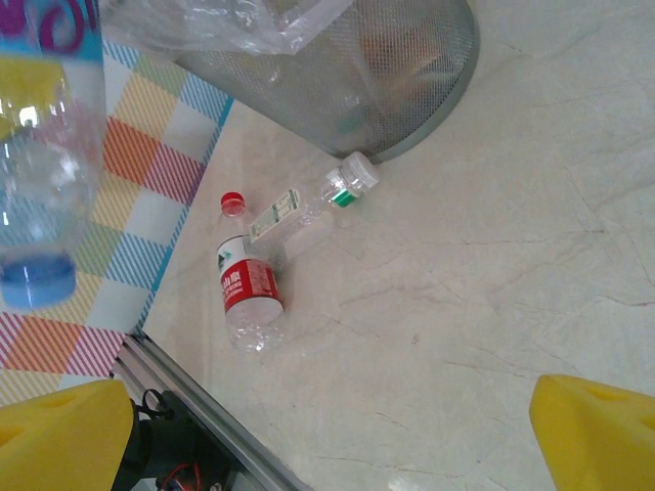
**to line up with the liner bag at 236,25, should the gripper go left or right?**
Left

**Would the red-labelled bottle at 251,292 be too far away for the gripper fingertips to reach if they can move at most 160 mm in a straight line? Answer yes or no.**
Yes

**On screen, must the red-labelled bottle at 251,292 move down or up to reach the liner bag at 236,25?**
Up

